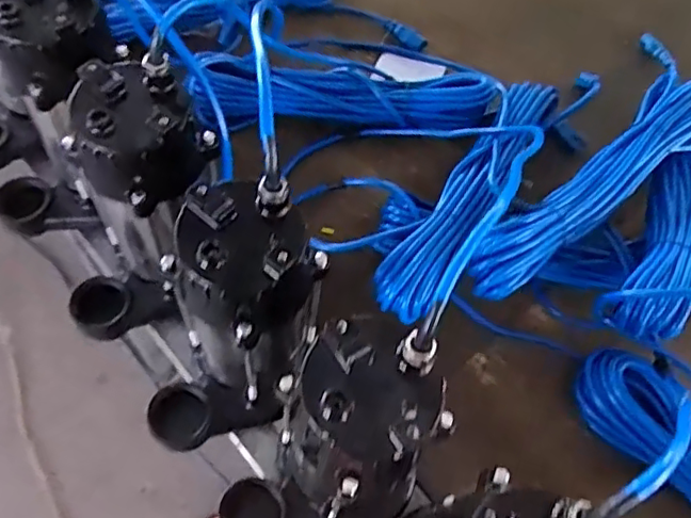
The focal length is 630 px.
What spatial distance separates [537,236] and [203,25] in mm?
520

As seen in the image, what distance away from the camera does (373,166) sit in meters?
0.751

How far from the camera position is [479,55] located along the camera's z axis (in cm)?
91.4

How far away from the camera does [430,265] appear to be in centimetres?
57.7

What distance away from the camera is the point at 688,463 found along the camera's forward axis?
1.855 feet

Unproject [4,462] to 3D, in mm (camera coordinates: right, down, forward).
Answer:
(-717, 428, 1336)

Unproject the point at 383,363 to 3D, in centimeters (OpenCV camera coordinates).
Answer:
(2.2, 6.2, 37.5)

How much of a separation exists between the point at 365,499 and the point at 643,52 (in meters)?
0.682

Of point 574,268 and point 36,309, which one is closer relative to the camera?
point 574,268

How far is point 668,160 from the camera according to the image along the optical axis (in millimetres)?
675

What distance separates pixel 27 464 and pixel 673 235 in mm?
1304

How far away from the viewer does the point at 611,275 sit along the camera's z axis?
2.106 ft

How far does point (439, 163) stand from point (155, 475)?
100.6cm

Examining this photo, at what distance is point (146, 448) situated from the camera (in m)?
1.394

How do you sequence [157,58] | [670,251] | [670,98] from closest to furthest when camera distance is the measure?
[157,58], [670,251], [670,98]

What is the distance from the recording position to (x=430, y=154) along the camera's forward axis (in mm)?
760

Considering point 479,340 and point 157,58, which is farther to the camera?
point 479,340

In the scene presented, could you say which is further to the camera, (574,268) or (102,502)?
(102,502)

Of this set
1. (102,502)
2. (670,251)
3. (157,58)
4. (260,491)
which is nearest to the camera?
(157,58)

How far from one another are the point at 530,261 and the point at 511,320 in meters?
0.109

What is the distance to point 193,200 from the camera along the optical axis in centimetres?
41.4

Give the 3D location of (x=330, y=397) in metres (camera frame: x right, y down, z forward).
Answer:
(-0.009, 0.078, 0.359)

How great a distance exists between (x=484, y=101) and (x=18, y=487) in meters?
1.222
